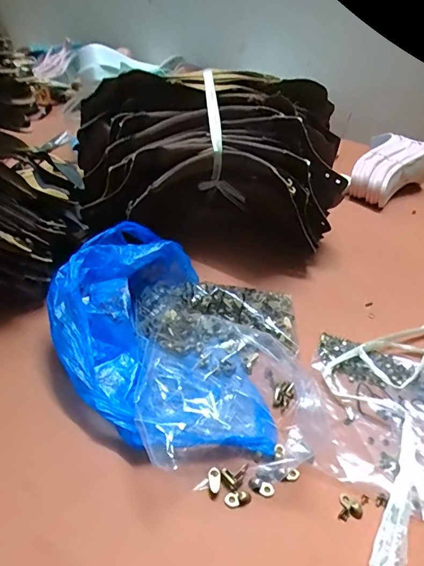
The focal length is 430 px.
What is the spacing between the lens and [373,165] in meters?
0.701

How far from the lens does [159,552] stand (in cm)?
27.7

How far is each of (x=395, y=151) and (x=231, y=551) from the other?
67.4 centimetres

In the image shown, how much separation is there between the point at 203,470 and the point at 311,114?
1.421 feet

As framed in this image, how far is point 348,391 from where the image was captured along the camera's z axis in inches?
15.06

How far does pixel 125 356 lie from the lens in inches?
14.50

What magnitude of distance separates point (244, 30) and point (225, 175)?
3.293ft

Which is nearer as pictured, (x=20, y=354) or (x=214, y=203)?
(x=20, y=354)

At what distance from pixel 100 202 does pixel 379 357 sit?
1.145 feet

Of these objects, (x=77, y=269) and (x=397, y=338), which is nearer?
(x=77, y=269)

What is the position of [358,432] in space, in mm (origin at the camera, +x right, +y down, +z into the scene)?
(121, 123, 353)

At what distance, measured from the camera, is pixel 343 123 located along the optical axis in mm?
1002

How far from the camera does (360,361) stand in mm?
416

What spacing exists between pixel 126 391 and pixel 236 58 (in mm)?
1263

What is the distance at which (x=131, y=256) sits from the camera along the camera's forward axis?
438 millimetres

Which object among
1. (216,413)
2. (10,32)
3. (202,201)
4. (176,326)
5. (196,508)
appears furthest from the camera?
(10,32)

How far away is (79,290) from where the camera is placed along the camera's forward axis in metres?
0.386

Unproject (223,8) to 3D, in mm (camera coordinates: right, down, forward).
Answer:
(34, -799, 1244)

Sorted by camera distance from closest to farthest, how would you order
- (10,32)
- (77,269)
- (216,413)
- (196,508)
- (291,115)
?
(196,508) < (216,413) < (77,269) < (291,115) < (10,32)

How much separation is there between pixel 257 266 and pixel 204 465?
0.367 meters

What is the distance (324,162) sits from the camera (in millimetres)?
510

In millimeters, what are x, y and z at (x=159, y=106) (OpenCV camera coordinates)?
(-63, -213, 515)

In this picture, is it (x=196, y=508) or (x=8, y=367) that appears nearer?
(x=196, y=508)
